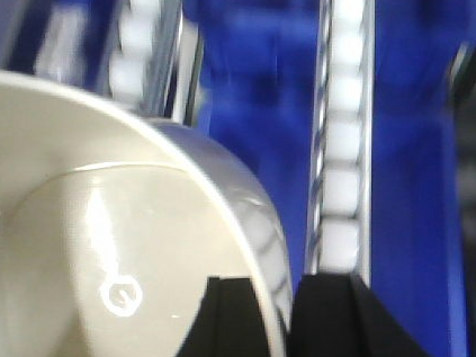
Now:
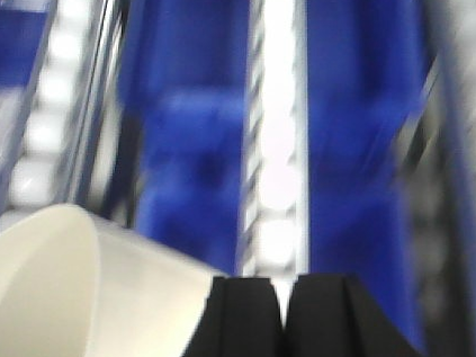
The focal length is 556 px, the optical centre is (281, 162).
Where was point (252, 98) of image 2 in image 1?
[325, 13]
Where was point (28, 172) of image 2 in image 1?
[125, 71]
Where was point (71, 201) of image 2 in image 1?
[161, 99]
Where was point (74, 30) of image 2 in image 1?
out of view
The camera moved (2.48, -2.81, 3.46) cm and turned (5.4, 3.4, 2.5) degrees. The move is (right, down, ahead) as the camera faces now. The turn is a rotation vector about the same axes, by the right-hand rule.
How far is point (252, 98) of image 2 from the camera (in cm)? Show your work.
In image 1: (325, 13)
Lens distortion: small
Without the rotation = (325, 13) rotated by (-5.4, -3.4, -2.5) degrees = (286, 67)
Shift in x = 286 - 252 = 34 px
Pixels from centre = 286 - 281 = 5 px
Depth = (focal length · move right - pixels from centre · move ahead) / shift = (556 · 2.48 - 5 · 3.46) / 34 = (1378.88 - 17.3) / 34 = 1361.58 / 34 = 40.0 cm
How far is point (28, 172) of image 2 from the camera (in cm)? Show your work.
In image 1: (125, 71)
Lens distortion: small
Without the rotation = (125, 71) rotated by (-5.4, -3.4, -2.5) degrees = (88, 131)
Shift in x = 88 - 28 = 60 px
Pixels from centre = 88 - 281 = -193 px
Depth = (focal length · move right - pixels from centre · move ahead) / shift = (556 · 2.48 - (-193) · 3.46) / 60 = (1378.88 - (-667.78)) / 60 = 2046.66 / 60 = 34.1 cm
